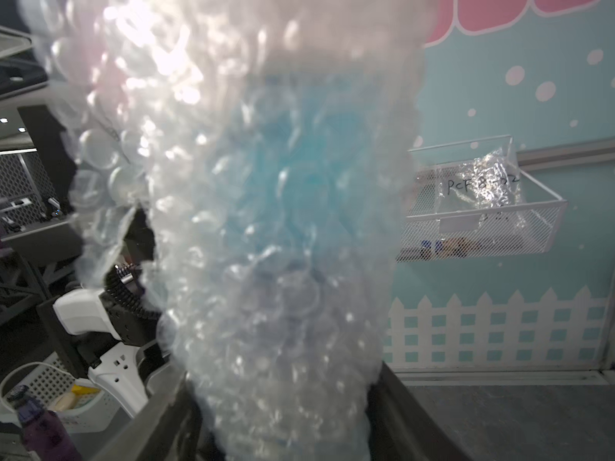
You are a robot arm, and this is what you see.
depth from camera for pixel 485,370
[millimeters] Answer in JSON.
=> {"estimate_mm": 662}
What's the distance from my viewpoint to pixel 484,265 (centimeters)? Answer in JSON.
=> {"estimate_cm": 57.5}
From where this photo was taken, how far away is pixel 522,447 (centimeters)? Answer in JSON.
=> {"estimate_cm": 47.5}
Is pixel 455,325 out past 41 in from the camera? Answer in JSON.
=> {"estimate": false}
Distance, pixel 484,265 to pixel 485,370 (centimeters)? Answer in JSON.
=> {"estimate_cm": 26.3}
